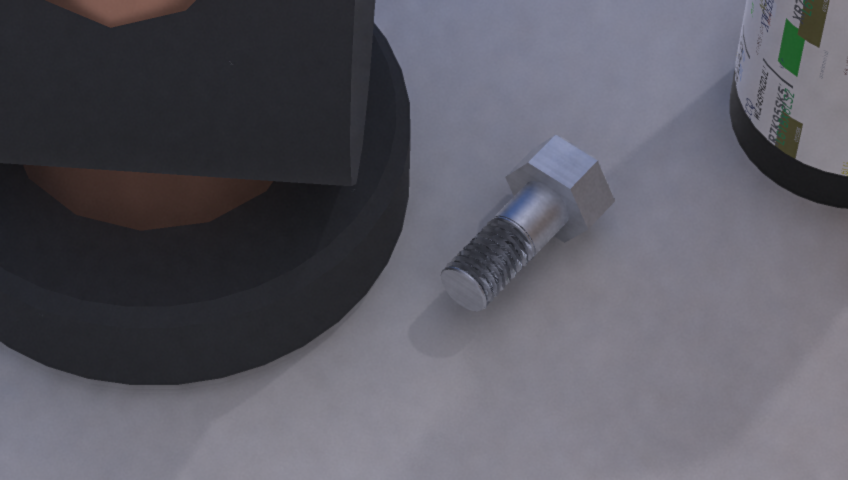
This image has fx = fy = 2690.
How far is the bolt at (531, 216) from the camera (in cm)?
74.0
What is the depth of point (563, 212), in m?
0.740
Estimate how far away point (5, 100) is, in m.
0.652
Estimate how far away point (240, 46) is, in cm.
63.9
